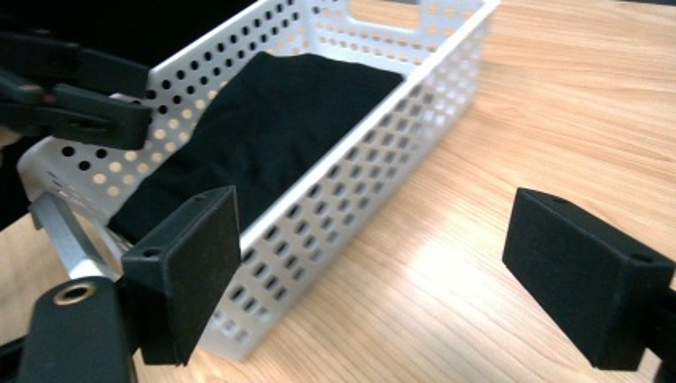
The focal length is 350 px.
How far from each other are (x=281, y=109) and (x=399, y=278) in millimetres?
159

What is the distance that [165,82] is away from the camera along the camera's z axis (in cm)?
29.3

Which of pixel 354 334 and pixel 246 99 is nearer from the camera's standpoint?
pixel 354 334

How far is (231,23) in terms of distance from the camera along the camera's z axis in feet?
1.03

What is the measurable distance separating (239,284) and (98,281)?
10.6 cm

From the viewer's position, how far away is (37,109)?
0.15 meters

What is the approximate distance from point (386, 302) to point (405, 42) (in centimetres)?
22.6

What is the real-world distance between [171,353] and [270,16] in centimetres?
34.7

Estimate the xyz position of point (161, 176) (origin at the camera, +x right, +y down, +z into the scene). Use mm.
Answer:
(-124, -11, 245)

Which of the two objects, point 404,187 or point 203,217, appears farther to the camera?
point 404,187

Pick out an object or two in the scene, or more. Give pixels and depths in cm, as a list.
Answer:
- white perforated basket (375, 160): 20.4 cm
- folded black cloth (273, 120): 27.3 cm

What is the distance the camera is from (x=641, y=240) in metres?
0.19

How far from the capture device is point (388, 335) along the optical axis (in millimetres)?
190

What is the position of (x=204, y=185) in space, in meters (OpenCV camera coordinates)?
(-0.086, -0.003, 0.225)

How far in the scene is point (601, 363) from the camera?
68 mm

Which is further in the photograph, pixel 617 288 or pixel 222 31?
pixel 222 31

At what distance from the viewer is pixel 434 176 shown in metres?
0.25

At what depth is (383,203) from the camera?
0.803 ft
